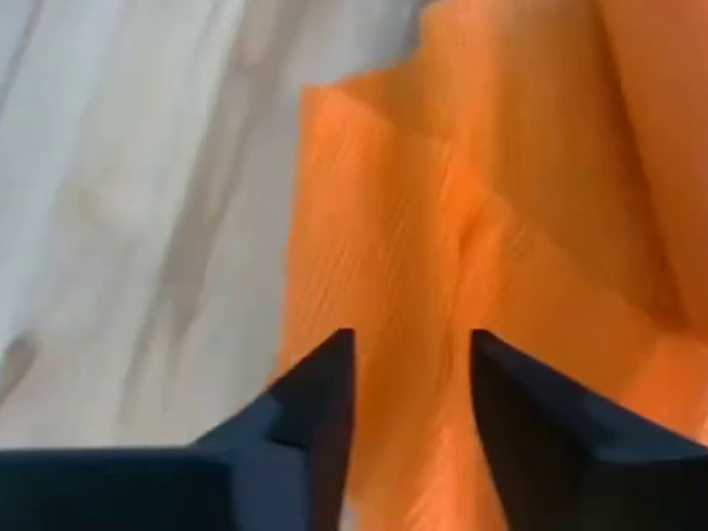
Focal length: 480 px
Q1. Under 0.66 inches from the camera, the spot at pixel column 134, row 486? True or false?
A1. false

Q2. What's the depth of the spot at pixel column 306, row 61 in this frame in inches? Leave out the unit.
A2. 5.7

Q3. camera to the spot at pixel column 154, row 46 longer than camera to the spot at pixel column 350, row 132? True or false?
A3. true

Q4. Roughly how far is the spot at pixel column 518, row 62 from the spot at pixel column 154, row 46 in the actual scene in inches? Leave out the unit.
A4. 4.5

Q5. Could you estimate how far the spot at pixel column 518, row 62 is from the camera in inches? Leave out the unit.
A5. 5.0

Q6. Could you work out the distance between the spot at pixel column 350, row 132 and the spot at pixel column 306, row 61 in inches? Leave out the unit.
A6. 1.2

